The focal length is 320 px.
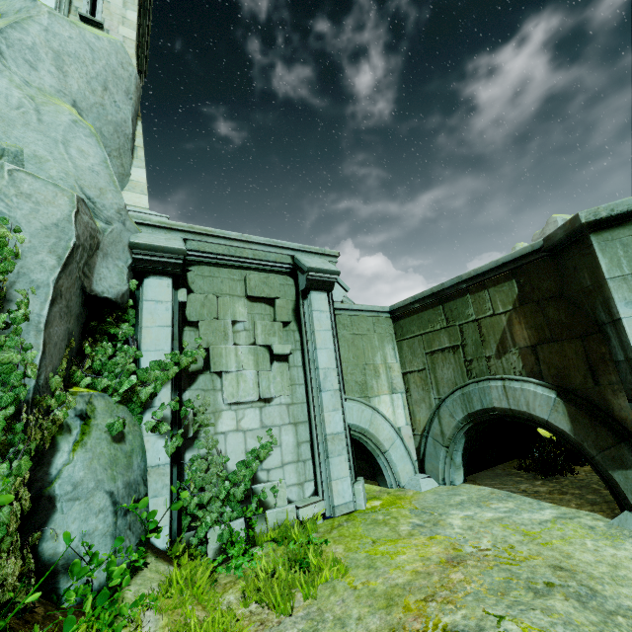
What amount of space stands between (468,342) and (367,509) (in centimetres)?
435

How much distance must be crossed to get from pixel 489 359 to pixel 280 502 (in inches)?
209

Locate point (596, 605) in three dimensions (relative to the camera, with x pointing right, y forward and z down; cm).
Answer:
(291, 327, 300)

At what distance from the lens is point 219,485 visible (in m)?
5.67

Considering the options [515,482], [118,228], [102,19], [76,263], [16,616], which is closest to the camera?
[16,616]

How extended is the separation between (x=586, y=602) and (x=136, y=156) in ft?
33.4

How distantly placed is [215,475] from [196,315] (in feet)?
9.92

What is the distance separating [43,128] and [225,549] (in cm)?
742

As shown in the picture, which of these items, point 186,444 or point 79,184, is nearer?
point 79,184

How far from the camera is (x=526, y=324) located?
251 inches

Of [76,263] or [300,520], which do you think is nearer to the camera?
[76,263]

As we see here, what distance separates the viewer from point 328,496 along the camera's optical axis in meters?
6.47

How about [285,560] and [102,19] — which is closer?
[285,560]

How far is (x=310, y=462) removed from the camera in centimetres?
679

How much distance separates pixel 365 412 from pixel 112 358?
5.68 meters

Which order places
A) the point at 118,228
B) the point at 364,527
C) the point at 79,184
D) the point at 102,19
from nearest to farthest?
the point at 79,184, the point at 118,228, the point at 364,527, the point at 102,19

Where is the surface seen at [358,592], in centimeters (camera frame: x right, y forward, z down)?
(55, 401, 350)

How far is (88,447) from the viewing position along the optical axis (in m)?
3.96

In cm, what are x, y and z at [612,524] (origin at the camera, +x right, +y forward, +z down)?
(461, 491, 325)

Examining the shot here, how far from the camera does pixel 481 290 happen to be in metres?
7.23

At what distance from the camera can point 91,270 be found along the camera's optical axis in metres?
4.63

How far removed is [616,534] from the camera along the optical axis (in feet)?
15.2

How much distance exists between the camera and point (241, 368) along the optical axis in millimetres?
6457
